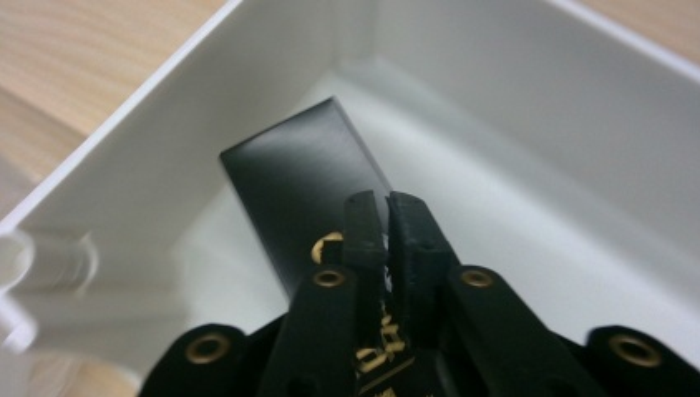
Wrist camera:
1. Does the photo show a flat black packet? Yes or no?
yes
